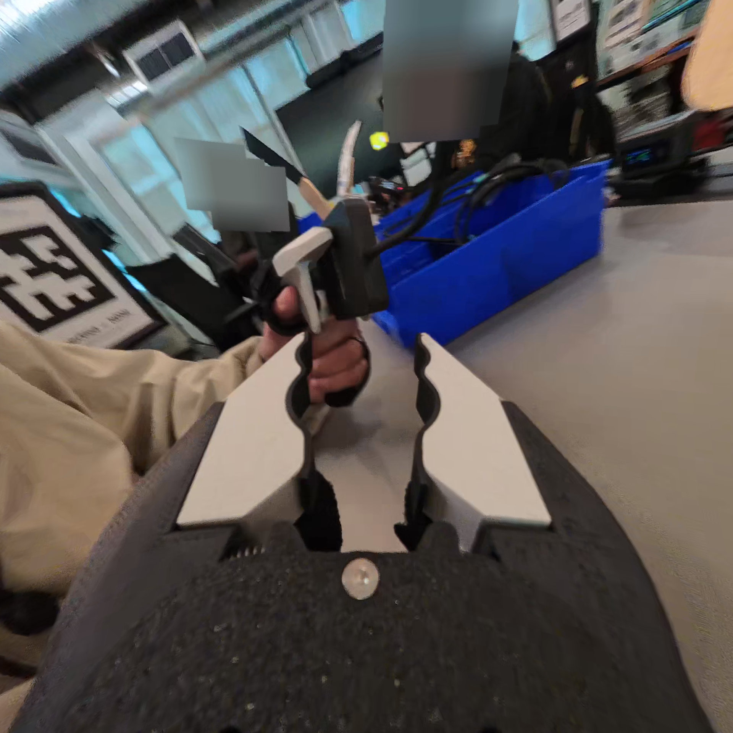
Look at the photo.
Which is further into the scene, the surface at (x=344, y=115) or the surface at (x=46, y=227)? -> surface at (x=344, y=115)
how far the surface at (x=344, y=115) from the surface at (x=46, y=227)
[centimetres] -> 361.1
Tell me the distance from the viewpoint to the surface at (x=352, y=531). [centimetres] -> 23.6
Camera distance of the surface at (x=49, y=99)? [centimetres] -> 337.8
whats closer to the camera the surface at (x=553, y=3) or the surface at (x=188, y=336) -> surface at (x=553, y=3)
What is the depth value of the surface at (x=174, y=407)? [centimetres] -> 36.3
